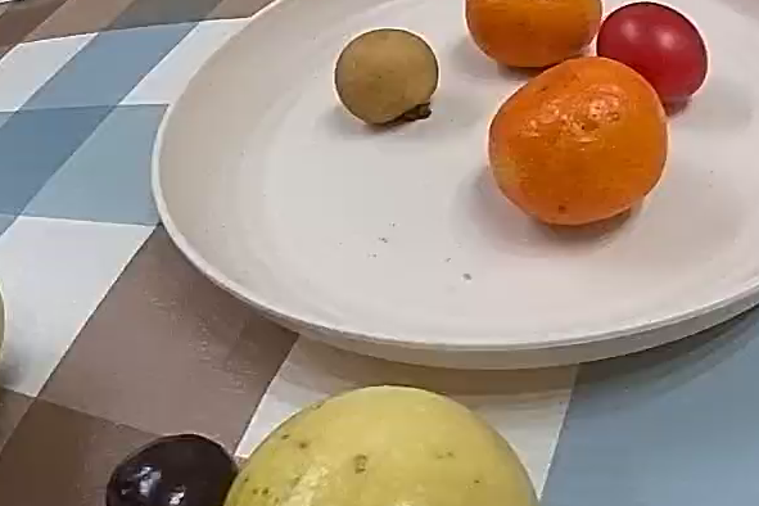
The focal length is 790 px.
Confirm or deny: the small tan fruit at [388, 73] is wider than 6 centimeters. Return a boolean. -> false
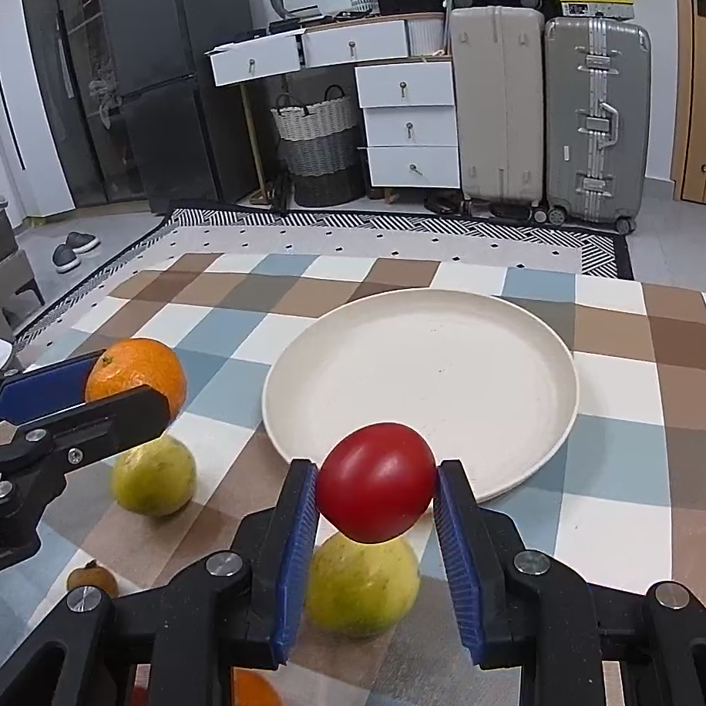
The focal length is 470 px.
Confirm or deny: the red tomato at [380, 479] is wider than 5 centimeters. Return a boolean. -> false
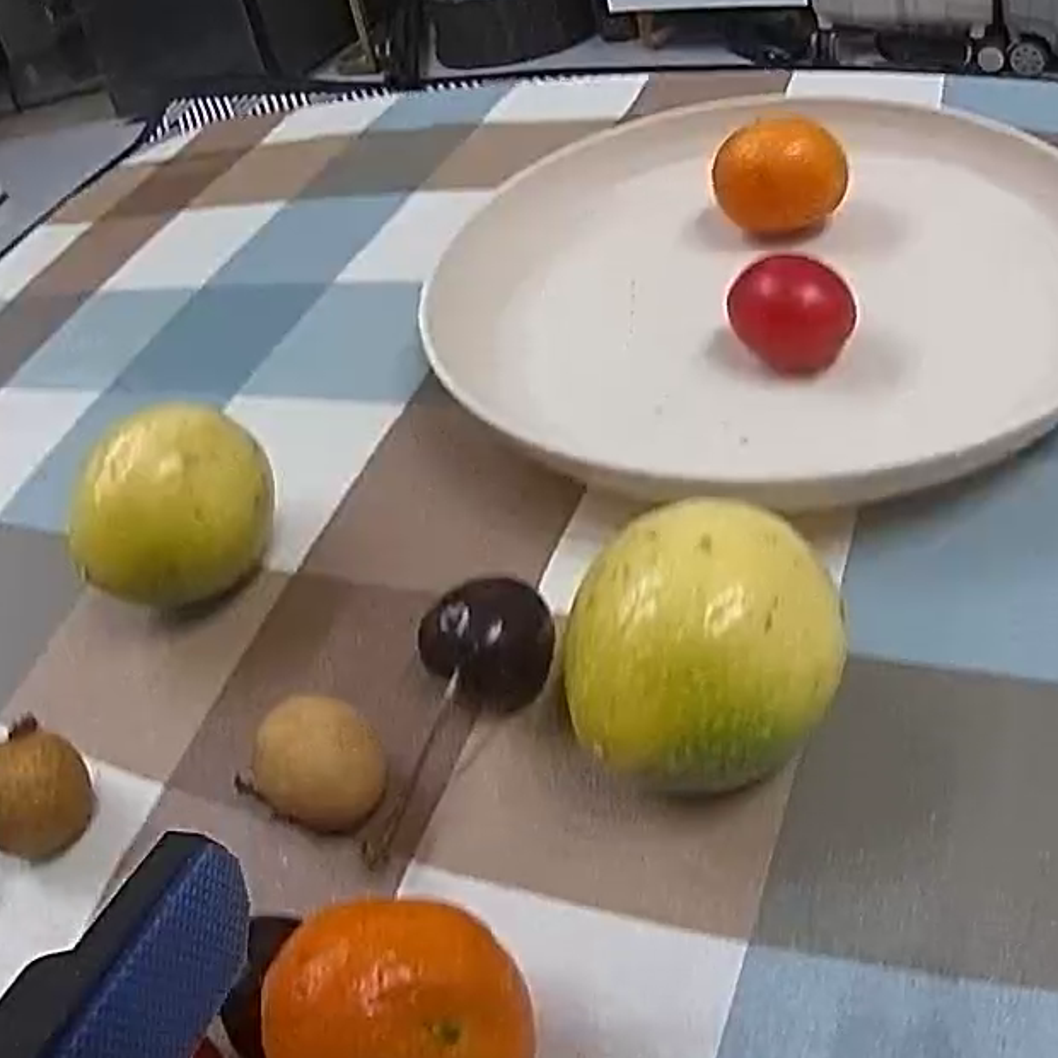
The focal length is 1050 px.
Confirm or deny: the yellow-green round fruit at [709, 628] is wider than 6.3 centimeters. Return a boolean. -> false
